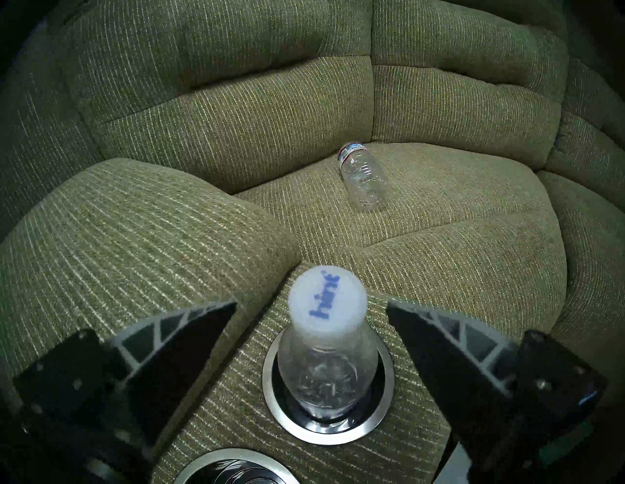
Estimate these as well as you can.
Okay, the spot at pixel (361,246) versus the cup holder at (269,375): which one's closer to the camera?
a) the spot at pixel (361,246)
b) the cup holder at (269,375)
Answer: b) the cup holder at (269,375)
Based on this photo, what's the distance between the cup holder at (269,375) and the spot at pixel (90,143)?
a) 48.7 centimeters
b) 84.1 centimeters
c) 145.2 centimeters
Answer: a) 48.7 centimeters
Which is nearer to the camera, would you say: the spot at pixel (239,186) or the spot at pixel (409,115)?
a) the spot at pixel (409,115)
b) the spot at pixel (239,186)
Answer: b) the spot at pixel (239,186)
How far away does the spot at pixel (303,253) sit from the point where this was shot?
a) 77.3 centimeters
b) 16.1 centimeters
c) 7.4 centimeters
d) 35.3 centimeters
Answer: d) 35.3 centimeters
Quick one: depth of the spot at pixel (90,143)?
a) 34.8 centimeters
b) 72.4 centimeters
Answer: a) 34.8 centimeters
